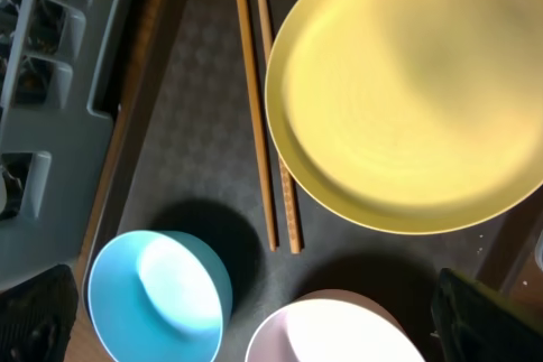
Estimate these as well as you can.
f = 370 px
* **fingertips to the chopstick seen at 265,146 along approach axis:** 7.3 inches.
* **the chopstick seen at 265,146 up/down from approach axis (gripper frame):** Down 1.2 inches.
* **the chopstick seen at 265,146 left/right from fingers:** Right 0.4 inches.
